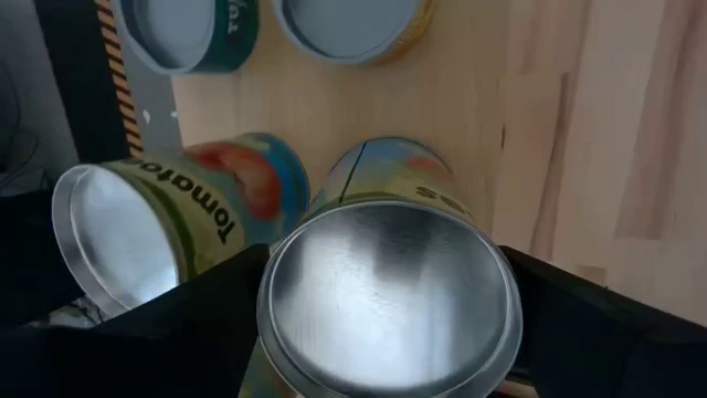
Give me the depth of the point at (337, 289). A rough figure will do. 10 centimeters or so.
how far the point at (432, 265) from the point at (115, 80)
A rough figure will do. ~195 centimeters
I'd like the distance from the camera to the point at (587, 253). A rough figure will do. About 30 centimeters from the camera.
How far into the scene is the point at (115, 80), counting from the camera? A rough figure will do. Its depth is about 160 centimeters.
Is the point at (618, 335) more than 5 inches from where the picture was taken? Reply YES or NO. NO
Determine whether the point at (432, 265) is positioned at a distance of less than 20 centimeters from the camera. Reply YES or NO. YES
